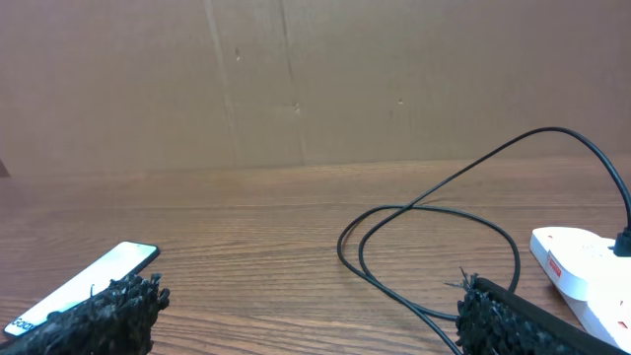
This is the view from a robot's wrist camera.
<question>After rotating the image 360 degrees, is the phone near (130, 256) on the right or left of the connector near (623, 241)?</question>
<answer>Left</answer>
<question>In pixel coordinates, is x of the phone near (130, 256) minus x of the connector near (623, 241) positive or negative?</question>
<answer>Negative</answer>
